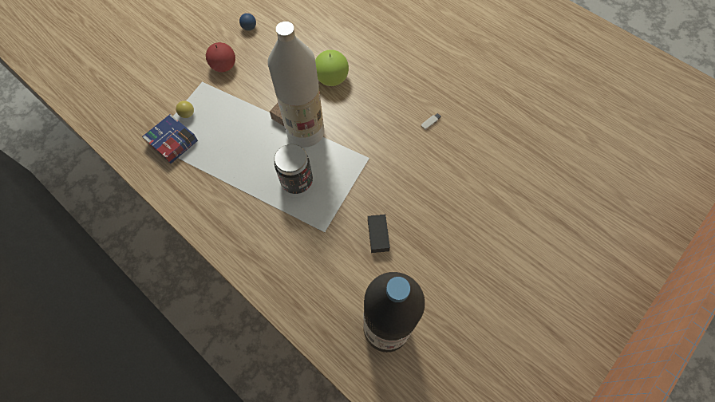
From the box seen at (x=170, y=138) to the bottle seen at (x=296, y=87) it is 35.5 centimeters.
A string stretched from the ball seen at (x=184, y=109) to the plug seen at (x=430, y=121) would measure 56.5 centimeters.
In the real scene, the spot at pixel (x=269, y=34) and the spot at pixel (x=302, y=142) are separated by 36.0 centimeters, point to point.
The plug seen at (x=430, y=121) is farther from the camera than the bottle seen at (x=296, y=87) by 21.0 centimeters.
